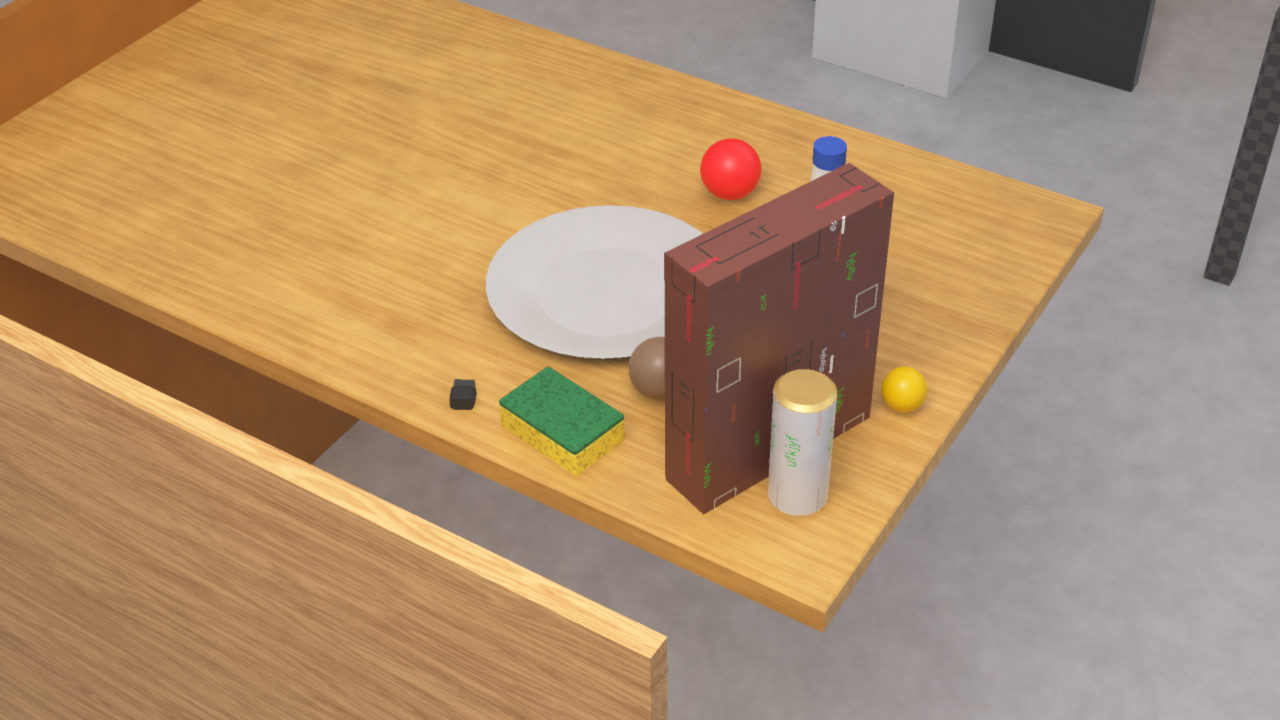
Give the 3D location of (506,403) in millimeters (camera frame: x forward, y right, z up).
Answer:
(1519, -123, -40)

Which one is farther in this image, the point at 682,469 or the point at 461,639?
the point at 682,469

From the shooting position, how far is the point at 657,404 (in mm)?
1564

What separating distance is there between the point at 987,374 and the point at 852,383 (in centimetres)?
17.2

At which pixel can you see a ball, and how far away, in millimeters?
[730, 169], 1757 millimeters

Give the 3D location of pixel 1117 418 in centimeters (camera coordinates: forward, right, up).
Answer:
(279.9, 81.0, -9.9)

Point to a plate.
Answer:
[586, 279]

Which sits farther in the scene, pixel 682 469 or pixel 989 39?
pixel 989 39

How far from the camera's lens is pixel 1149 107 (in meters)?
3.50

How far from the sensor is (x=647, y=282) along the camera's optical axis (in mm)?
1694

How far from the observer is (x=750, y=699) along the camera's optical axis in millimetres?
2377

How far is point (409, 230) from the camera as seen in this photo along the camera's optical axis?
5.813ft

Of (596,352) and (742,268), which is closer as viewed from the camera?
(742,268)

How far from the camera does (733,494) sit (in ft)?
4.82

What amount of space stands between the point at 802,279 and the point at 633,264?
38.7cm

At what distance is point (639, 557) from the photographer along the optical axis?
2582 mm

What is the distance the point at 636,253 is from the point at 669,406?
1.133ft

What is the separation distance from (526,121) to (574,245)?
0.832 ft

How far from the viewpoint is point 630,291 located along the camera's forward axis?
1684mm
